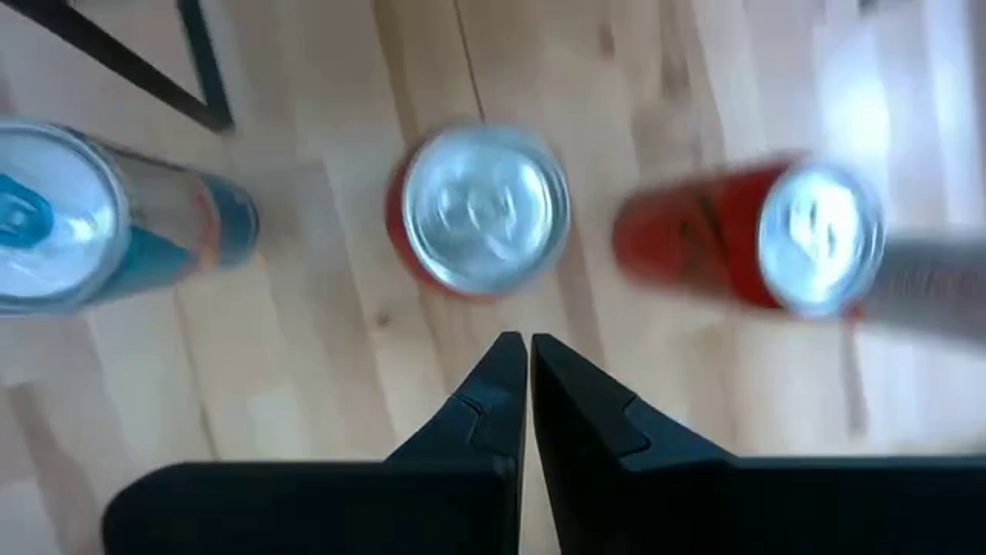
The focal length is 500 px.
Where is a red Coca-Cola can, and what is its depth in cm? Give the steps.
Pixel: (758, 233)
Endpoints: (736, 298), (764, 162)
Span in the image = sqrt((764 - 736)^2 + (298 - 162)^2) = 139 px
Real span: about 5.5 cm
Distance from the camera = focal length * real span / span in the image = 500 * 5.5 / 139 = 19.8 cm
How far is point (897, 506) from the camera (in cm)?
3.4
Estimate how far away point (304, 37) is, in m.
0.263
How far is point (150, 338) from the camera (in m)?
0.260
